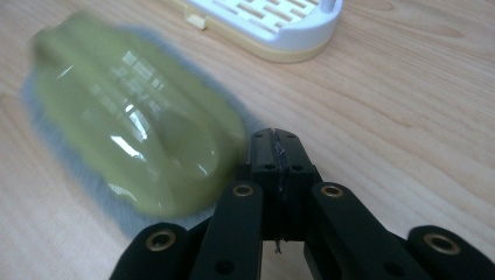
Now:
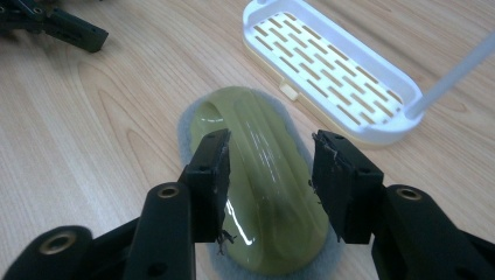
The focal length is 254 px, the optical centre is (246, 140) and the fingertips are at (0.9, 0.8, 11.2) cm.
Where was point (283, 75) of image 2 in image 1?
[185, 2]
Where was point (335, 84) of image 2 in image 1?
[246, 1]
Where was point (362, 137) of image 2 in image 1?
[280, 45]
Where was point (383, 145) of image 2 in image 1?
[308, 52]
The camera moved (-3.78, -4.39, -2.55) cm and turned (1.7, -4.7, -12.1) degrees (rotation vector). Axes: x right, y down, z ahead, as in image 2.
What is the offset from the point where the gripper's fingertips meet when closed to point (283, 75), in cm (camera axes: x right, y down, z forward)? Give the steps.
In image 1: (185, 2)
Lens distortion: small
Without the rotation = (185, 2) rotated by (-1.7, 4.7, 12.1) degrees = (236, 6)
Parallax in y = 6 - 75 = -69 px
Pixels from centre = 6 - 140 = -134 px
Depth = (focal length * move down - pixels from centre * move ahead) / parallax = (254 * (-4.39) - (-134) * (-2.55)) / (-69) = (-1115.06 - 341.7) / (-69) = -1456.76 / (-69) = 21.1 cm
Right of the camera = (x - centre x) * depth / focal length = (283 - 246) * 21.1 / 254 = 3.1 cm
Down from the camera = (y - centre y) * depth / focal length = (75 - 140) * 21.1 / 254 = -5.4 cm
From the fingertips = (right, down, depth) - fingertips = (3.1, -5.4, 21.1) - (0.9, 0.8, 11.2) = (2.2, -6.2, 9.9) cm
Between the fingers? no
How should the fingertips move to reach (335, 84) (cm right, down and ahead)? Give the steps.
In image 1: (246, 1)
Lens distortion: small
Without the rotation = (246, 1) rotated by (-1.7, 4.7, 12.1) degrees = (295, 15)
Parallax in y = 15 - 84 = -69 px
Pixels from centre = 15 - 140 = -125 px
Depth = (focal length * move down - pixels from centre * move ahead) / parallax = (254 * (-4.39) - (-125) * (-2.55)) / (-69) = (-1115.06 - 318.75) / (-69) = -1433.81 / (-69) = 20.8 cm
Right of the camera = (x - centre x) * depth / focal length = (335 - 246) * 20.8 / 254 = 7.3 cm
Down from the camera = (y - centre y) * depth / focal length = (84 - 140) * 20.8 / 254 = -4.6 cm
From the fingertips = (right, down, depth) - fingertips = (7.3, -4.6, 20.8) - (0.9, 0.8, 11.2) = (6.4, -5.4, 9.6) cm
Between the fingers? no
